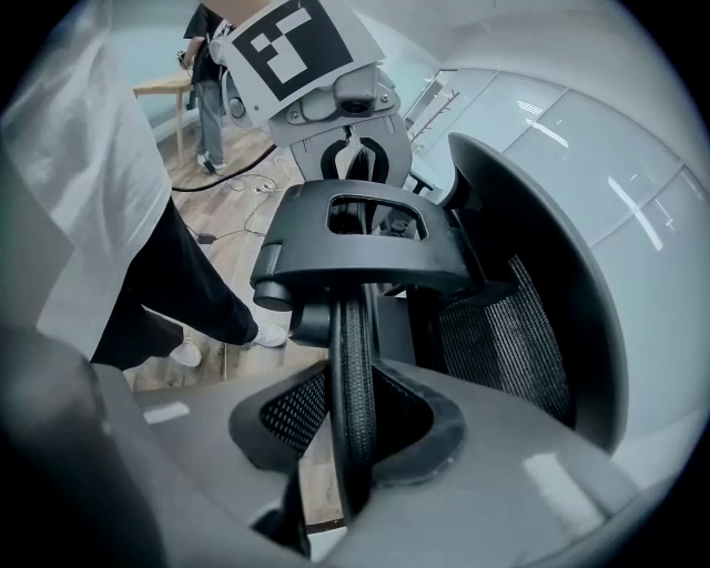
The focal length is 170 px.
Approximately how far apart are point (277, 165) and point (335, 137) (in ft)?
6.019

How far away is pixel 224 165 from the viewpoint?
42.55 inches

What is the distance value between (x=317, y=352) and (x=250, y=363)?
37.8 cm

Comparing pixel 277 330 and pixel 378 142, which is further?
pixel 277 330

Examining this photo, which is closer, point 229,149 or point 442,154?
point 229,149

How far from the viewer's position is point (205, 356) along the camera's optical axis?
2.081 ft

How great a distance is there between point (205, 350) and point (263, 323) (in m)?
0.340

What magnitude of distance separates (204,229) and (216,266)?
0.310 m

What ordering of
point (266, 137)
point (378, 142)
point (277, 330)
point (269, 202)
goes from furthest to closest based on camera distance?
point (266, 137) > point (269, 202) > point (277, 330) > point (378, 142)

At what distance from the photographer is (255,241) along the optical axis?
1.018m

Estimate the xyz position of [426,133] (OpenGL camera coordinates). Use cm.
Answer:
(104.2, 217.0, -186.8)

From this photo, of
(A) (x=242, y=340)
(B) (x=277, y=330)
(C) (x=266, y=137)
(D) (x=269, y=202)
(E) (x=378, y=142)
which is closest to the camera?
(E) (x=378, y=142)

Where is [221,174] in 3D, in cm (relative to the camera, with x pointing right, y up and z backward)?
(-114.5, 91.7, -105.9)

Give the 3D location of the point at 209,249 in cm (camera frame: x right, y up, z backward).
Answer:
(-90.9, 20.4, -83.9)

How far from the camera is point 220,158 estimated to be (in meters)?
0.991

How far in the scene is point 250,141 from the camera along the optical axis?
4.558ft

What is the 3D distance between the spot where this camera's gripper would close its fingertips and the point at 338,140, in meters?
0.177

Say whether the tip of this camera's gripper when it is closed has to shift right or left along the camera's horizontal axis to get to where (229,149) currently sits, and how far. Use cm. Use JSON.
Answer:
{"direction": "left", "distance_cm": 128.9}

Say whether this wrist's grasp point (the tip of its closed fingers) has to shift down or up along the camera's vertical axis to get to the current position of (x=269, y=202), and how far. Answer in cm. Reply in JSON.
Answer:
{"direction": "up", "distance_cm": 69.0}

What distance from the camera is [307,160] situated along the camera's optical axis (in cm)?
12.8

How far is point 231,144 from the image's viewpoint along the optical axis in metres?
1.242

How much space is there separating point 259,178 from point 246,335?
1355 mm

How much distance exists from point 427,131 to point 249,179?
8.107 ft

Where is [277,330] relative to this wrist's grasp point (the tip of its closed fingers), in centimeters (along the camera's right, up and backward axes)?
(-41.8, -21.2, -74.7)

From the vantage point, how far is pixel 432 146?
69.33 inches

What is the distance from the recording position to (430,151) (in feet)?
5.823

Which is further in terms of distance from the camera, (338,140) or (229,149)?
(229,149)
